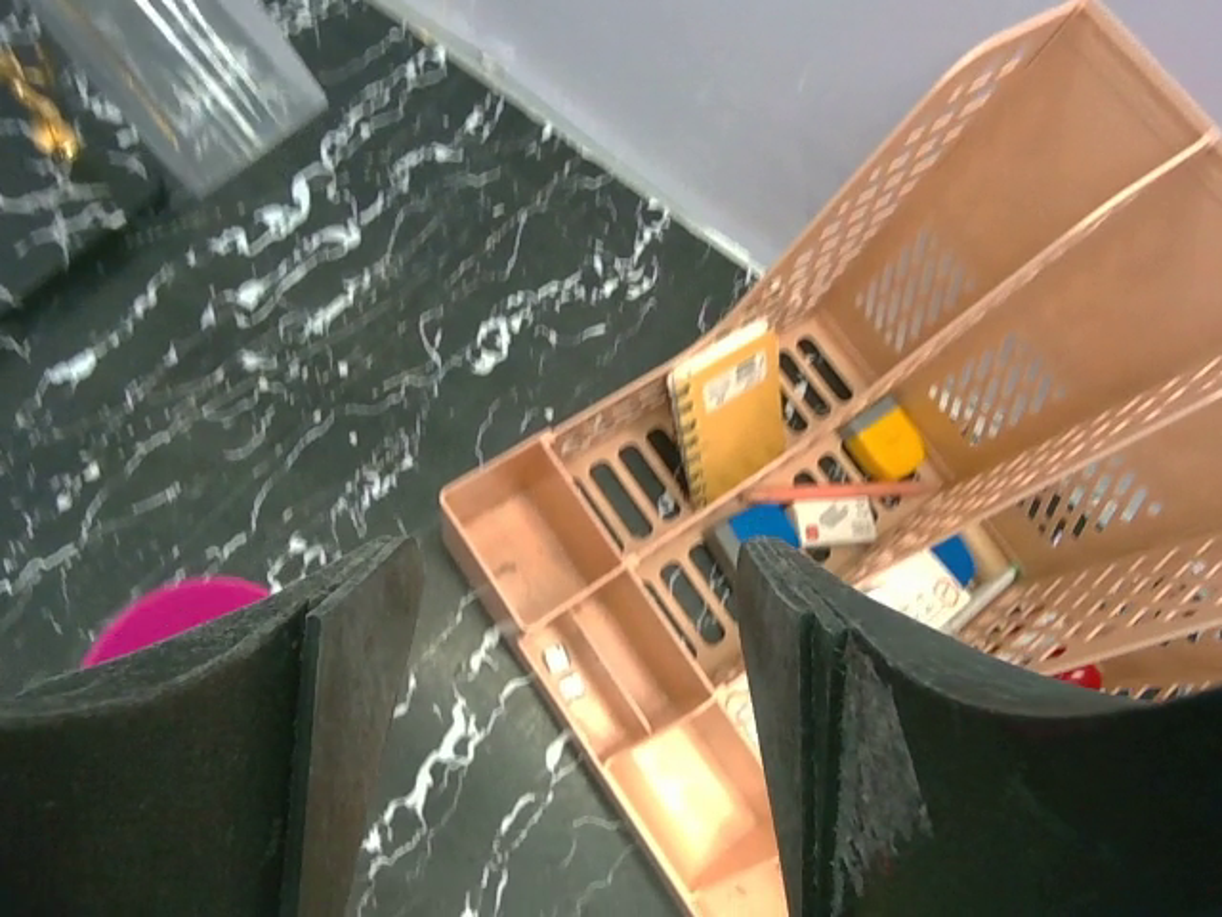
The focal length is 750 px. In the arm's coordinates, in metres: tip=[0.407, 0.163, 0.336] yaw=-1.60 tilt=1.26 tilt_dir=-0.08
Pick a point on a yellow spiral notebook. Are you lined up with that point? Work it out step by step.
Yellow spiral notebook: pixel (728, 386)
Spot straight below the gripper: (493, 692)
Gap right in the image ≈ 0.128 m
Gap up in the image ≈ 0.172 m
Image right, in the arm's axes = (cos(yaw), sin(yaw)) = (cos(-1.60), sin(-1.60)) = (-0.029, -1.000)
Image up, in the arm's axes = (-sin(yaw), cos(yaw)) = (1.000, -0.029)
Move = gap right * image right + gap up * image up = 0.128 * (-0.029, -1.000) + 0.172 * (1.000, -0.029) = (0.168, -0.133) m
New position = tip + move = (0.407, 0.163) + (0.168, -0.133) = (0.575, 0.030) m
Length of the move = sqrt(0.168^2 + (-0.133)^2) = 0.214 m
Lined up (within 0.02 m)? 0.214 >= 0.02, so no
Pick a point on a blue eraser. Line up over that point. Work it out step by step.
Blue eraser: pixel (961, 572)
Spot straight below the gripper: (493, 692)
Gap right in the image ≈ 0.298 m
Gap up in the image ≈ 0.075 m
Image right, in the arm's axes = (cos(yaw), sin(yaw)) = (cos(-1.60), sin(-1.60)) = (-0.029, -1.000)
Image up, in the arm's axes = (-sin(yaw), cos(yaw)) = (1.000, -0.029)
Move = gap right * image right + gap up * image up = 0.298 * (-0.029, -1.000) + 0.075 * (1.000, -0.029) = (0.066, -0.300) m
New position = tip + move = (0.407, 0.163) + (0.066, -0.300) = (0.473, -0.137) m
Length of the move = sqrt(0.066^2 + (-0.300)^2) = 0.307 m
Lined up before moving (within 0.02 m)? 0.307 >= 0.02, so no
